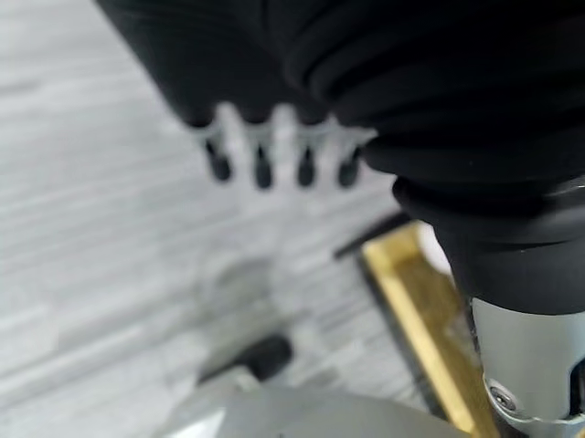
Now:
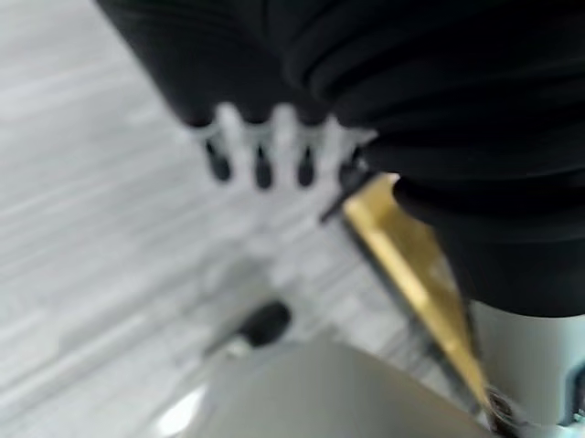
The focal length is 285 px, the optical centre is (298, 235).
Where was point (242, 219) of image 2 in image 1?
[258, 243]
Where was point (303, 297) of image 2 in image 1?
[307, 334]
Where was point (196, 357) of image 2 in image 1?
[190, 381]
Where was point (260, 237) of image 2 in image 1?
[273, 264]
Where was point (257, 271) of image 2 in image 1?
[263, 299]
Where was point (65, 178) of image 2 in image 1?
[96, 179]
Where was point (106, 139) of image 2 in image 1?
[142, 147]
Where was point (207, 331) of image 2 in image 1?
[204, 355]
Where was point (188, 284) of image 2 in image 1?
[194, 301]
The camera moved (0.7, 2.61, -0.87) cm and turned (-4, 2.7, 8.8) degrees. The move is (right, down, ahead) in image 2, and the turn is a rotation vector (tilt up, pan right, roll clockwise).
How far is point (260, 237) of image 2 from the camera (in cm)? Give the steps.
Match in image 1: (273, 264)
Lens distortion: small
Corrected for the turn = (273, 264) rotated by (4, -2.7, -8.8) degrees = (263, 249)
Parallax in y = 249 - 237 = 12 px
Pixels from centre = 249 - 235 = 14 px
Depth = (focal length * move down - pixels from centre * move ahead) / parallax = (285 * 2.61 - 14 * (-0.87)) / 12 = (743.85 - (-12.18)) / 12 = 756.03 / 12 = 63.0 cm
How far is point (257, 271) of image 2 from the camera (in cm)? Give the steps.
Match in image 1: (263, 299)
Lens distortion: small
Corrected for the turn = (263, 299) rotated by (4, -2.7, -8.8) degrees = (259, 284)
Parallax in y = 284 - 271 = 13 px
Pixels from centre = 284 - 235 = 49 px
Depth = (focal length * move down - pixels from centre * move ahead) / parallax = (285 * 2.61 - 49 * (-0.87)) / 13 = (743.85 - (-42.63)) / 13 = 786.48 / 13 = 60.5 cm
